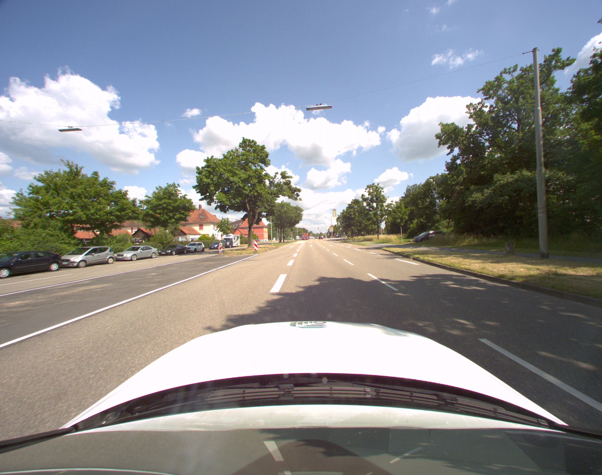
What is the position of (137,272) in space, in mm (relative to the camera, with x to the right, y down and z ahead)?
(-8776, 1861, 11778)

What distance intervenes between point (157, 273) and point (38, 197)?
53.2 feet

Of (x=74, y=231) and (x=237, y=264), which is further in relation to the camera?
(x=74, y=231)

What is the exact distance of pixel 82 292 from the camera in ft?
22.7

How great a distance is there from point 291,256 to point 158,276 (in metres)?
10.0

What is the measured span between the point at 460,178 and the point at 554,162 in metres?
8.31

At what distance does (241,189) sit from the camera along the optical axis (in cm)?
2376

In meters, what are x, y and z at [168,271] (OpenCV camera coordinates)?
(-6.96, 1.75, 11.44)

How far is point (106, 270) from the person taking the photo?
1345 centimetres

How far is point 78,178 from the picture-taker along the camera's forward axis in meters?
19.6

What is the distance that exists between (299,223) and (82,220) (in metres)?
52.6

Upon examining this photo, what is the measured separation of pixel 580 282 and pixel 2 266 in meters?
25.6

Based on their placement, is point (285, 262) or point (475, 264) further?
point (285, 262)

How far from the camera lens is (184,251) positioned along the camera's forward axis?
104ft

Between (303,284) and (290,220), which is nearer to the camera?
(303,284)

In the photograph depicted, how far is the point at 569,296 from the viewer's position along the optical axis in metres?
5.28

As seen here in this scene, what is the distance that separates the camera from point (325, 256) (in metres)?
17.3

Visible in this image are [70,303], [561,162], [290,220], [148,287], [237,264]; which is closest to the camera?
[70,303]

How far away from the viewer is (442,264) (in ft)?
35.0

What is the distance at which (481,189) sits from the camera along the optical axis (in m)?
21.2

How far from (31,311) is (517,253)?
19.9 metres

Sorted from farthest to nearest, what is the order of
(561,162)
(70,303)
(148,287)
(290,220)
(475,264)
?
(290,220)
(561,162)
(475,264)
(148,287)
(70,303)

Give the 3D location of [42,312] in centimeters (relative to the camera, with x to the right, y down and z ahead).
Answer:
(-574, 164, 493)
